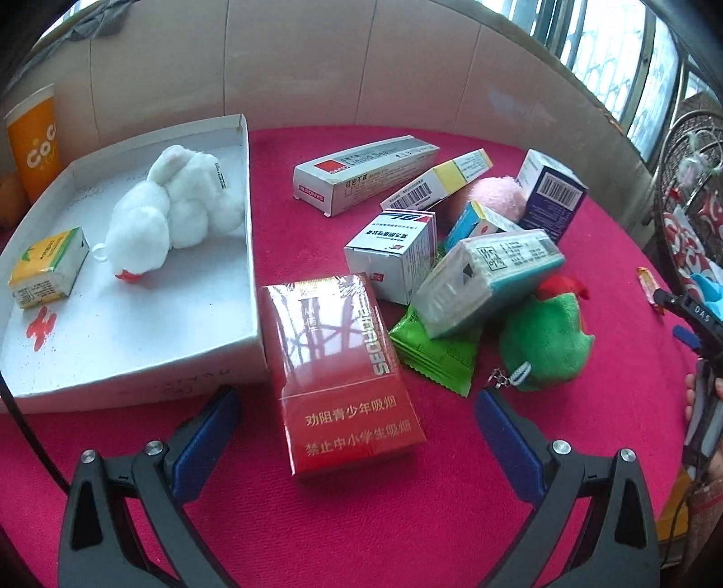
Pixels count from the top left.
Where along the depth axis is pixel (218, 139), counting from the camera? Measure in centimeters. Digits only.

25.5

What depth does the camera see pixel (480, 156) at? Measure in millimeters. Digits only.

203

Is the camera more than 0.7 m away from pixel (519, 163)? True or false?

False

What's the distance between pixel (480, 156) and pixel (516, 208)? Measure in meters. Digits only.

0.065

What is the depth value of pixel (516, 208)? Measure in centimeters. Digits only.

17.6

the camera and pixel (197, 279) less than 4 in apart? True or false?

False

